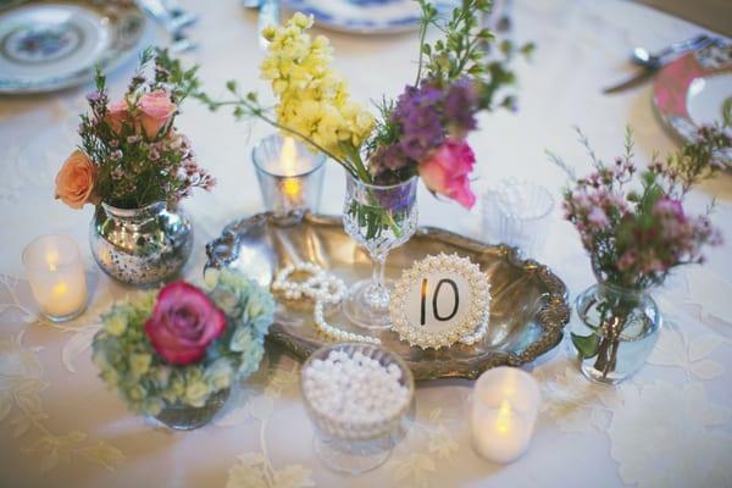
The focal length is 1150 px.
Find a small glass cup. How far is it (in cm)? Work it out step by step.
Location: (358, 434)
Edges: (349, 473), (370, 344)
Apparent span = √((370 - 349)² + (473 - 344)²) = 131 px
Physical span ≈ 11.4 cm
Distance from the camera = focal length · physical span / apparent span = 1150 · 11.4 / 131 = 100.1 cm
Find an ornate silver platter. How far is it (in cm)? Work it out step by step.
Location: (340, 255)
Edges: (206, 248), (563, 326)
Apparent span = √((563 - 206)² + (326 - 248)²) = 365 px
Physical span ≈ 35.9 cm
Distance from the camera = focal length · physical span / apparent span = 1150 · 35.9 / 365 = 113.1 cm
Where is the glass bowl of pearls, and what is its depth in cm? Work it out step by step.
Location: (356, 404)
Edges: (356, 343), (356, 473)
Apparent span = 473 - 343 = 130 px
Physical span ≈ 11.0 cm
Distance from the camera = focal length · physical span / apparent span = 1150 · 11.0 / 130 = 97.3 cm
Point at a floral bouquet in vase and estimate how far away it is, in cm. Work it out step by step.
Location: (636, 248)
Edges: (594, 380), (728, 114)
Apparent span = √((728 - 594)² + (380 - 114)²) = 298 px
Physical span ≈ 25.8 cm
Distance from the camera = focal length · physical span / apparent span = 1150 · 25.8 / 298 = 99.6 cm
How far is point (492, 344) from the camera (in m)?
1.09
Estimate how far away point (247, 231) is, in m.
1.18
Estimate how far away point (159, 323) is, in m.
0.93
